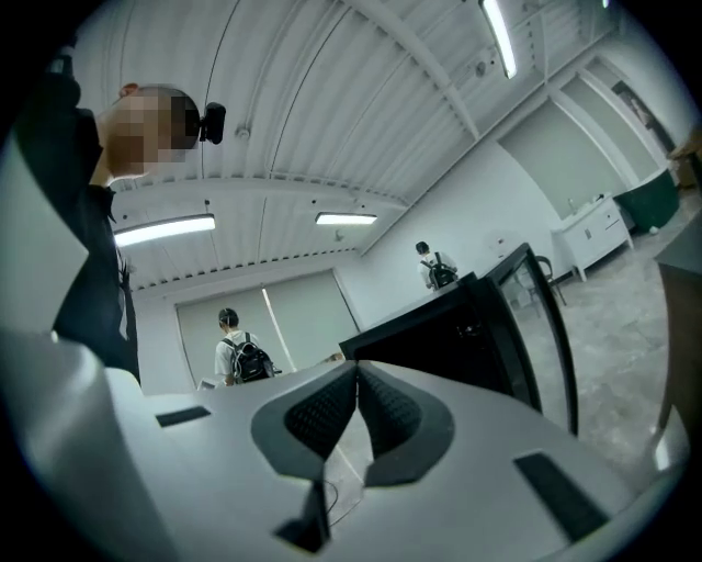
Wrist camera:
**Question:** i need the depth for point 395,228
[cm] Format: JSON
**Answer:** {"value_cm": 365.1}

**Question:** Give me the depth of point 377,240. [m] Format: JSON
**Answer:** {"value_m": 4.066}

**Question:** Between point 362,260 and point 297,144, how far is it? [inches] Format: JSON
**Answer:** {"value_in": 136.4}

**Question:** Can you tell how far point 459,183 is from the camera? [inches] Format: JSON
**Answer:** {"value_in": 96.8}

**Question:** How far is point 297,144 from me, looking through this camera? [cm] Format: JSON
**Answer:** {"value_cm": 137.9}

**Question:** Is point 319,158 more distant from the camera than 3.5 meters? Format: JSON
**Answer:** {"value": false}

